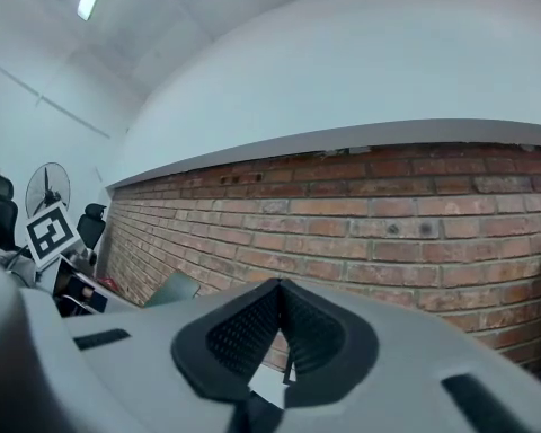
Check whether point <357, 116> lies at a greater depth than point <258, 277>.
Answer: No.
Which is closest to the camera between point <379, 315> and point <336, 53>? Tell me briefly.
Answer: Point <379, 315>.
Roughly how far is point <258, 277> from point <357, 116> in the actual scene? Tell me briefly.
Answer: Around 54.1 centimeters, point to point.
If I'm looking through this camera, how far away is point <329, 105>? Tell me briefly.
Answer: Close to 39.0 centimeters.
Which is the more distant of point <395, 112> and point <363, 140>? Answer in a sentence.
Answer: It's point <363, 140>.
